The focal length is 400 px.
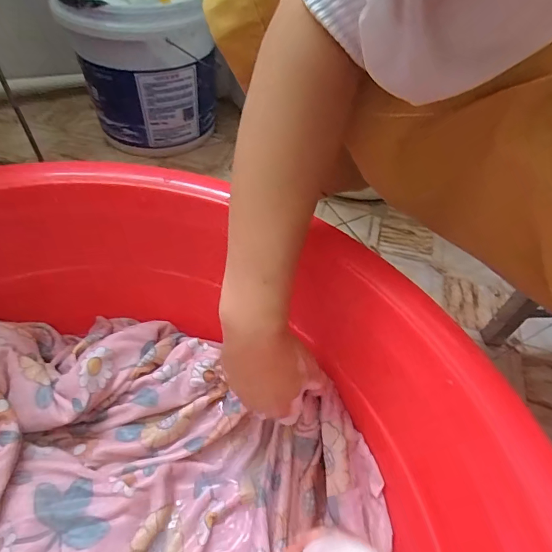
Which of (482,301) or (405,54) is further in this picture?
(482,301)

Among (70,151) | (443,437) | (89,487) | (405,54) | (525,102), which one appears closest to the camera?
(405,54)

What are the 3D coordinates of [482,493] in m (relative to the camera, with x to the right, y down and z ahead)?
(0.137, 0.144, 0.276)

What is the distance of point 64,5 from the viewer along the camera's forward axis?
53.2 cm

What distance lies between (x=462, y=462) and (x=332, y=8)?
1.005 feet

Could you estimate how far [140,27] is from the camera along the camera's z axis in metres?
0.539

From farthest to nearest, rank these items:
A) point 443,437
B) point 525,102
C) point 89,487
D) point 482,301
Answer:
point 482,301, point 89,487, point 443,437, point 525,102

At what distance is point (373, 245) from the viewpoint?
0.653 meters

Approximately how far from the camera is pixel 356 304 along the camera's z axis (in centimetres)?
34.4

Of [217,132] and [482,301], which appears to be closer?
[482,301]

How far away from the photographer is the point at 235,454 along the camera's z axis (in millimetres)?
424

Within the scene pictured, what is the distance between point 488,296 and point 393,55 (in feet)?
1.607

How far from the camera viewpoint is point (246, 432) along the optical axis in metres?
0.429

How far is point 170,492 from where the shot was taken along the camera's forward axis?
1.314 feet

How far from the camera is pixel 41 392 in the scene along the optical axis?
0.394m

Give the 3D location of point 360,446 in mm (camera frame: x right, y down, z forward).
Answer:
(78, 156, 379)

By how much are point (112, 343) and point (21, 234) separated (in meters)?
0.144

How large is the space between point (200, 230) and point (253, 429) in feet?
0.701

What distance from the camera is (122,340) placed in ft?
1.466

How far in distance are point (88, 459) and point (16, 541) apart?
77 millimetres

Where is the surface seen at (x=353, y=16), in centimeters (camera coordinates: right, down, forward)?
(4.4, -14.7, 22.1)

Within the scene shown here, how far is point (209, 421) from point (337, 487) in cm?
14.7

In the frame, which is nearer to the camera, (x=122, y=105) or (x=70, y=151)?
(x=122, y=105)
